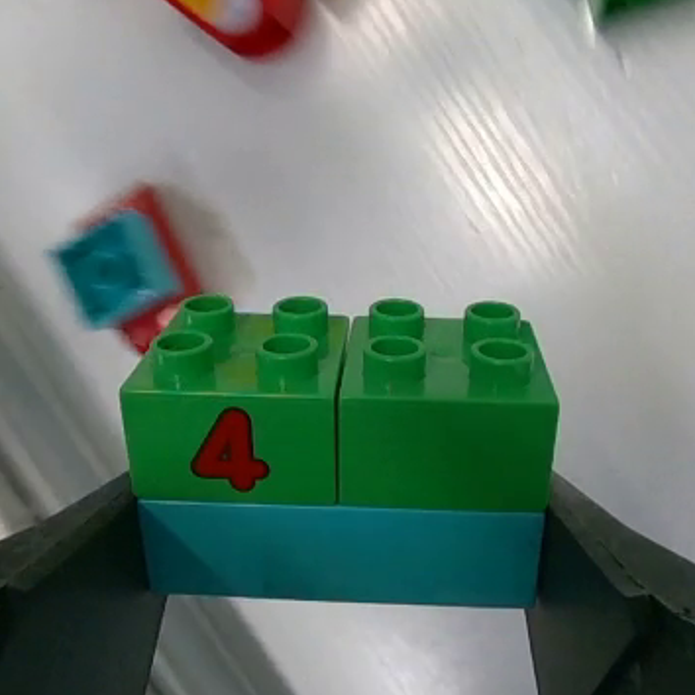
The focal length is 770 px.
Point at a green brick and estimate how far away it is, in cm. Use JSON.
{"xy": [446, 401], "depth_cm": 10.8}
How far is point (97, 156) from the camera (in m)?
0.308
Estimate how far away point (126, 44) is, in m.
0.301
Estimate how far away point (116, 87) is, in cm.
30.3
